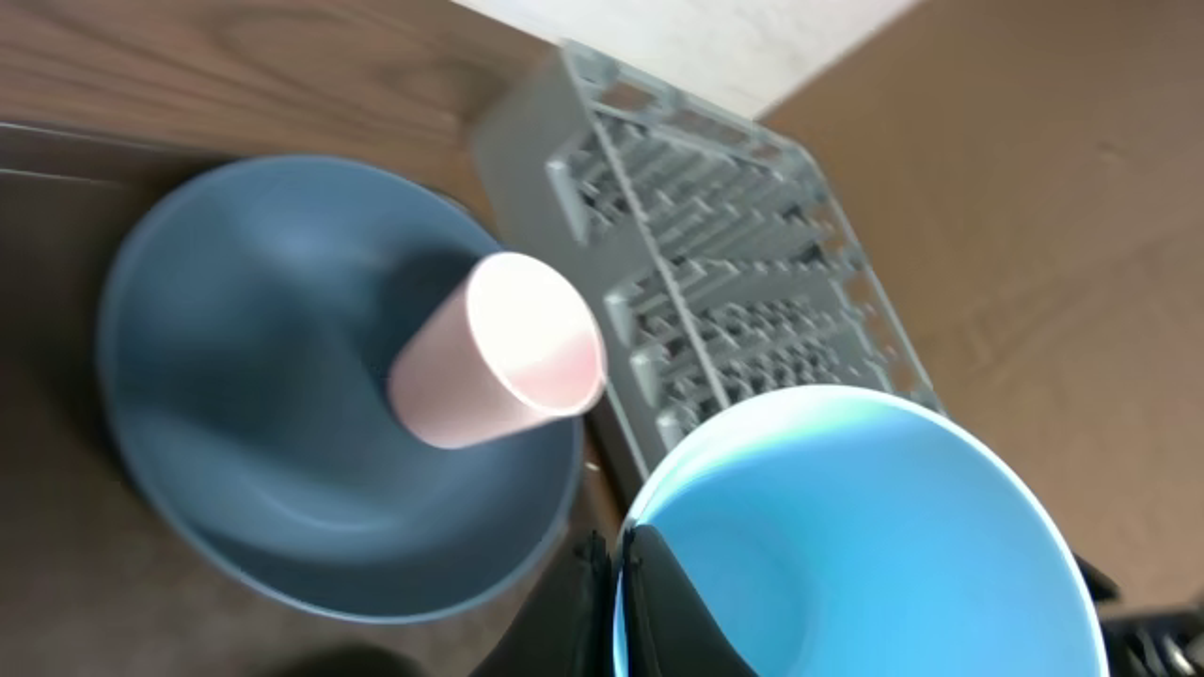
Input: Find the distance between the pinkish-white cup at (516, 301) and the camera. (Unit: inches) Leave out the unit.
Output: 11.4
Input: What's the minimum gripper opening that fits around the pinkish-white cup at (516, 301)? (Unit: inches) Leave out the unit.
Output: 2.7
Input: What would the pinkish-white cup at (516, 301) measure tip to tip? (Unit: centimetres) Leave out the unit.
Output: 9.9
